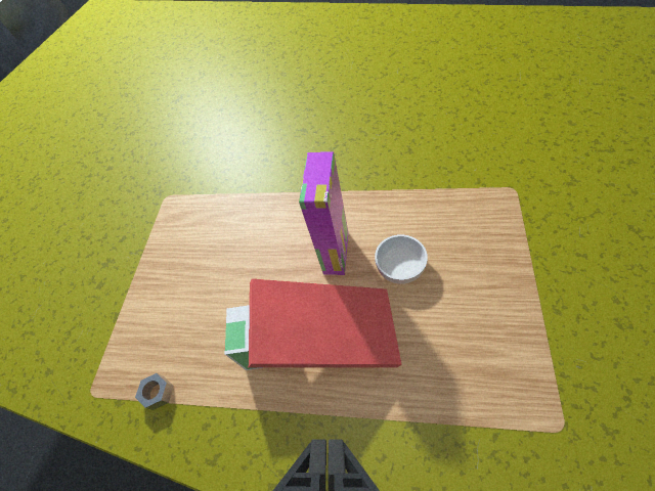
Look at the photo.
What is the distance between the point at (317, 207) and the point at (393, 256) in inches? approximately 6.2 inches
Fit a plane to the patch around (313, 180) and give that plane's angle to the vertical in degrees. approximately 90 deg
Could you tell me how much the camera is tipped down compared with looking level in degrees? approximately 57 deg
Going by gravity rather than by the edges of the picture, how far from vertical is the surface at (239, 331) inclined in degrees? approximately 90 deg
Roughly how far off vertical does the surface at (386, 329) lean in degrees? approximately 62 deg
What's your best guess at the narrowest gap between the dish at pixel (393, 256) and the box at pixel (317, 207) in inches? approximately 1.5 inches
